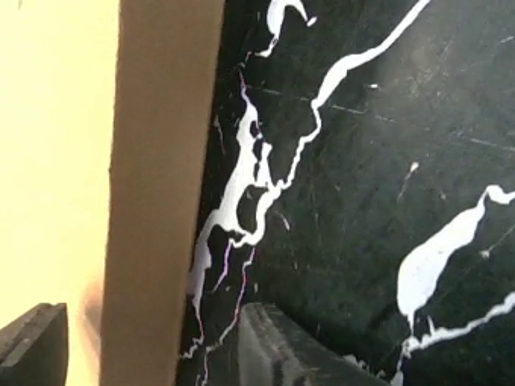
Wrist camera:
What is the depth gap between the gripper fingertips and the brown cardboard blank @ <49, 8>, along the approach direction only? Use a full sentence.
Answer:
Moving straight along its axis, the tool tip reaches the level of the brown cardboard blank @ <49, 8> after 5.0 cm.
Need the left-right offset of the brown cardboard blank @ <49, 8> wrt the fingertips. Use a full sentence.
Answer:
Taken left-right from the claw, the brown cardboard blank @ <49, 8> is located 2.2 cm left.
